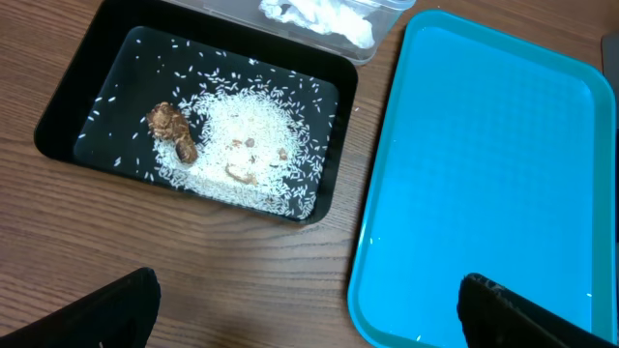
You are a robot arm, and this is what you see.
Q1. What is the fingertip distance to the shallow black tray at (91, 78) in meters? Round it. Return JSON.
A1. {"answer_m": 0.33}

